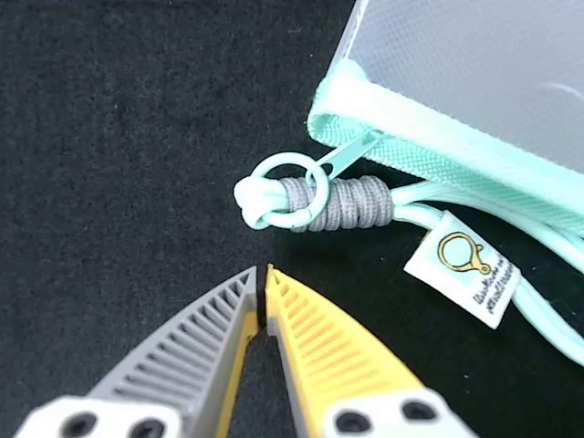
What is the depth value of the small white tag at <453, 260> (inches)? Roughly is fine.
5 inches
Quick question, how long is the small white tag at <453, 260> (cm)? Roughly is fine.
3 centimetres
